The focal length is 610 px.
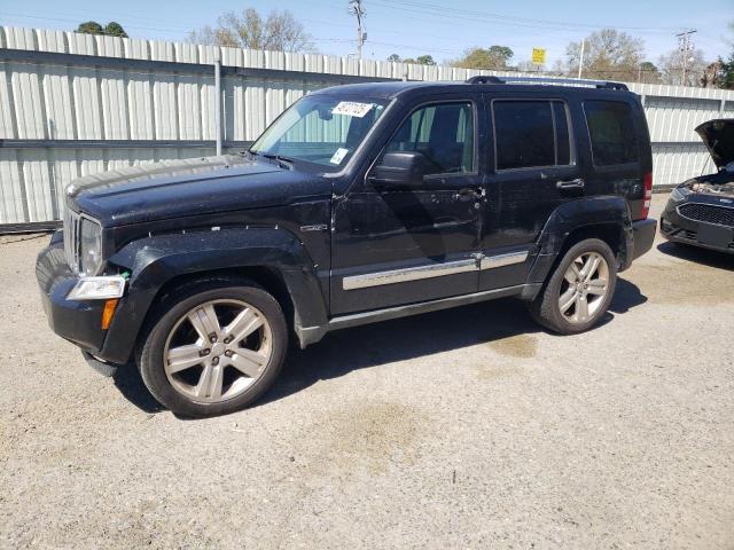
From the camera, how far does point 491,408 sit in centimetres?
391

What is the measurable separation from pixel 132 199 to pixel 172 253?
42 centimetres

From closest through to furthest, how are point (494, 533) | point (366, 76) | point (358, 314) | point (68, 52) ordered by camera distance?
point (494, 533) < point (358, 314) < point (68, 52) < point (366, 76)

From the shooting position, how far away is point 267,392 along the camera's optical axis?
4.00m

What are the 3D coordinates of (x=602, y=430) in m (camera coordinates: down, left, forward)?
(0.95, -1.44, 3.69)

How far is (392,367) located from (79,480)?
220 centimetres

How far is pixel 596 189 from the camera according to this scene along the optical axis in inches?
197

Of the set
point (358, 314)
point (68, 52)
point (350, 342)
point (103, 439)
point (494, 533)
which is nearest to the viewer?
point (494, 533)

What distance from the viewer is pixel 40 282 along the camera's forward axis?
3740mm

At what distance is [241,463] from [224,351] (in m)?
0.70

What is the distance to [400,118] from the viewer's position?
13.2ft

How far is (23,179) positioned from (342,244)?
6.14m

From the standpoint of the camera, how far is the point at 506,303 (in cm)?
606

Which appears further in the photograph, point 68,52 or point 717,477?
point 68,52

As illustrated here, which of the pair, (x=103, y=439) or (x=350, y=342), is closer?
(x=103, y=439)

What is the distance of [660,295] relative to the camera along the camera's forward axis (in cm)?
660

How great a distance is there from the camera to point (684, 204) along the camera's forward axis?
7.86 meters

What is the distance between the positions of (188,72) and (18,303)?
458 centimetres

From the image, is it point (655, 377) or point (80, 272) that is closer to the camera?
point (80, 272)

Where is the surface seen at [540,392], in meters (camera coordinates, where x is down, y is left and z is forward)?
(0.81, -1.20, 4.17)

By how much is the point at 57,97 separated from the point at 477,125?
619 cm

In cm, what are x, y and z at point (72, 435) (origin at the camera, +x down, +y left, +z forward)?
(91, 166, 343)

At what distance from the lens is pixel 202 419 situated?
3.66 meters
